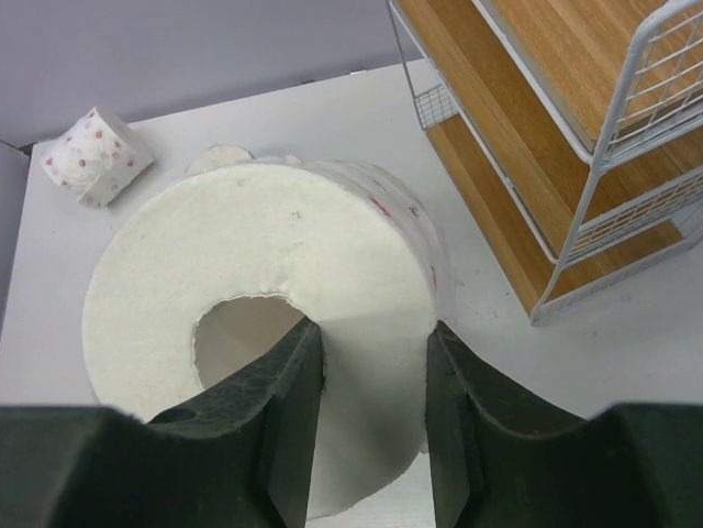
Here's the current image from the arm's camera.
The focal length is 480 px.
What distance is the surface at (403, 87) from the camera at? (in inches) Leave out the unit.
27.2
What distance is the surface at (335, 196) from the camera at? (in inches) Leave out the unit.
4.9
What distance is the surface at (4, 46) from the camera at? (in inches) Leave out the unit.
26.8
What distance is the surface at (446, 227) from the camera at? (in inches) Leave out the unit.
24.1
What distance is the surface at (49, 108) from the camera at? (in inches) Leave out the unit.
32.0
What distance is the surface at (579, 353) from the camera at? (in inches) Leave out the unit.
20.6
